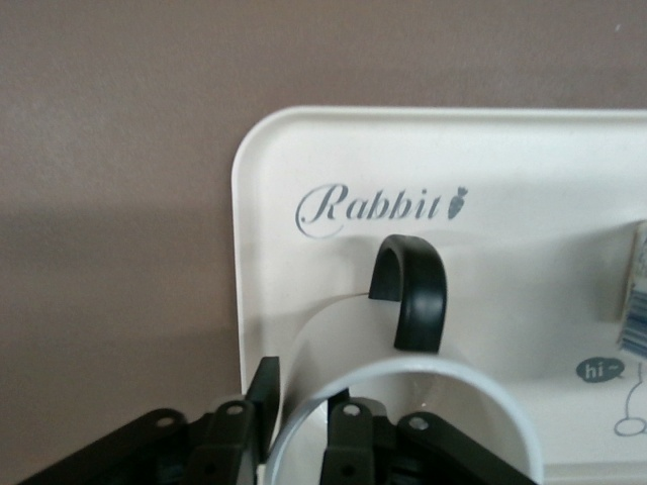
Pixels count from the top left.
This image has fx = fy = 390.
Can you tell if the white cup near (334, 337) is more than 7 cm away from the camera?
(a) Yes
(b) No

a

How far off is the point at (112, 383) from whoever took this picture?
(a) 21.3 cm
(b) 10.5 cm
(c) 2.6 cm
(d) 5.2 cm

a

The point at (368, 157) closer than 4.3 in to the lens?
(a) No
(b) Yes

a

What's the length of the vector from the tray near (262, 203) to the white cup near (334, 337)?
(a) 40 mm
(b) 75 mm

b

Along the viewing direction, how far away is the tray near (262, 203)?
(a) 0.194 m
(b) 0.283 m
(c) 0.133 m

a

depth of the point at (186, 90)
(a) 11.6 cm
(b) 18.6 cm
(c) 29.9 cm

b

